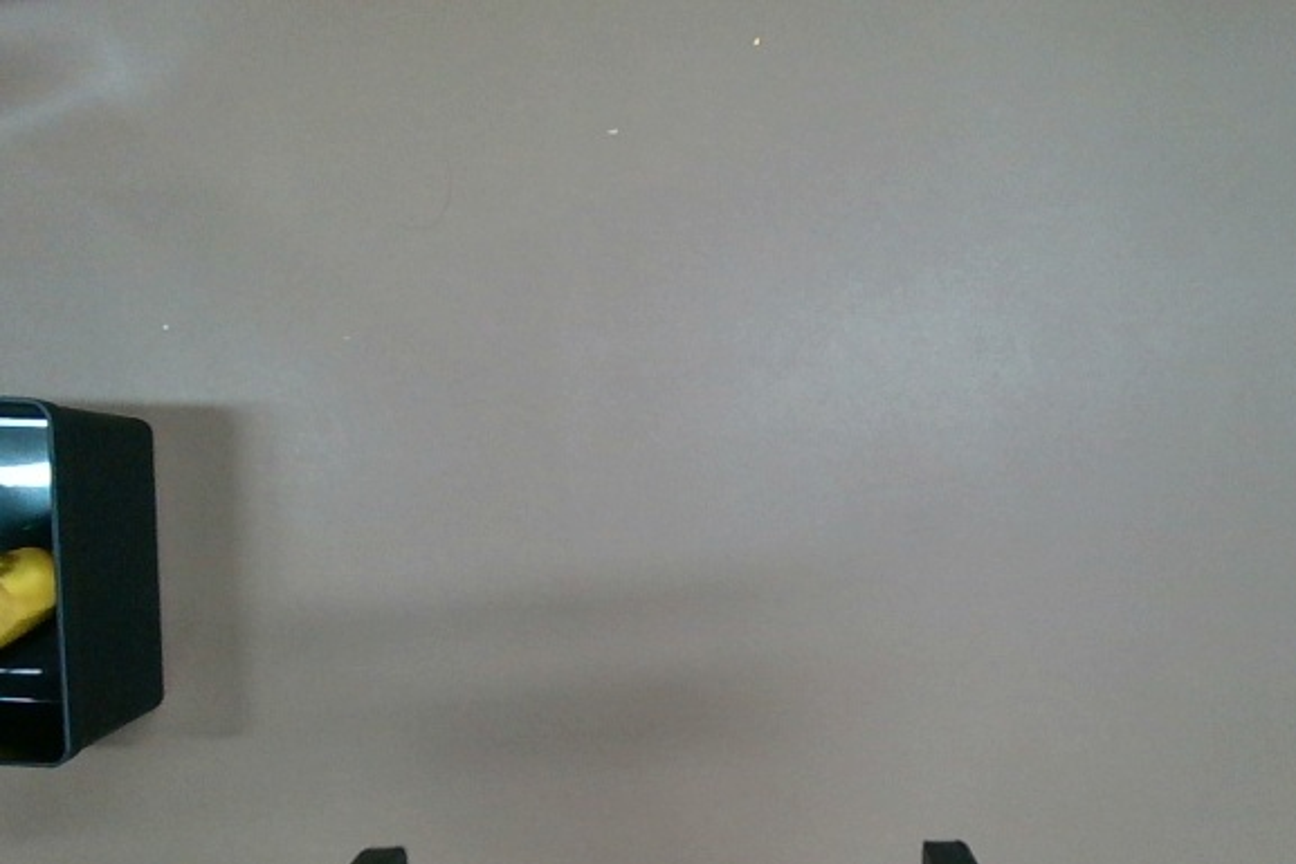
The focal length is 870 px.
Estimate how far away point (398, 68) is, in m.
0.60
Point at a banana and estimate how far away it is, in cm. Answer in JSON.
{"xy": [28, 571], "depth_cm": 59.9}
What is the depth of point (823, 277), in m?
0.60
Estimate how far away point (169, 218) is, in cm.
62.8
